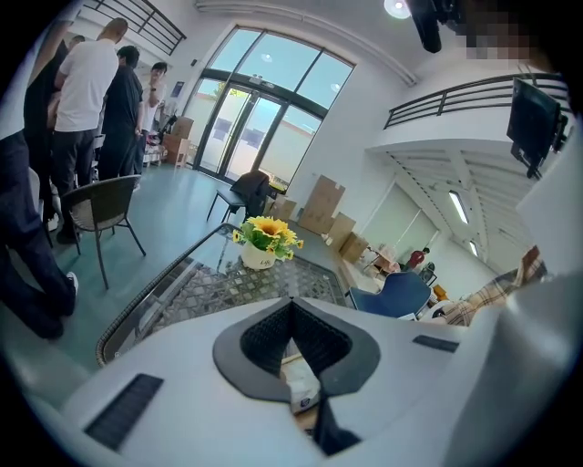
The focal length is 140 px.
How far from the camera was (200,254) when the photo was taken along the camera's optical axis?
39.6 centimetres

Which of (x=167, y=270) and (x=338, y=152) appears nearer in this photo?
(x=167, y=270)

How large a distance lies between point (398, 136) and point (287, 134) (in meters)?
2.368

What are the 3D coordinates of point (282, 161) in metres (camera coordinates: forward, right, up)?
(3.129, -0.161, 1.679)

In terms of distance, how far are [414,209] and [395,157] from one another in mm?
1949

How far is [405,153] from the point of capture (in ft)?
7.044

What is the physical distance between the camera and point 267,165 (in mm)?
3168

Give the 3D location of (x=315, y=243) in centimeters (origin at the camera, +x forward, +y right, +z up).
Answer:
(282.9, 54.8, -25.7)

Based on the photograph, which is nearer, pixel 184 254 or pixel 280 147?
pixel 184 254

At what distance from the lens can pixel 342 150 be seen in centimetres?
280.8

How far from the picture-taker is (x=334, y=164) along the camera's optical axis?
115.96 inches

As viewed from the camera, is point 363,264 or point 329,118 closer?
point 329,118

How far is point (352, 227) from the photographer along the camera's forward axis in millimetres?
3515

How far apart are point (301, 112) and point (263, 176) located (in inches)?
95.78

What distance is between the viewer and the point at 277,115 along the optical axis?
2696 mm

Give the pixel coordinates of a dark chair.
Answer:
[99,205]

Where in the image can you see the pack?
(303, 394)

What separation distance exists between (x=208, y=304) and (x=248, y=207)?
143.1 cm

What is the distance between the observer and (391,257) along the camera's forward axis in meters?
2.917
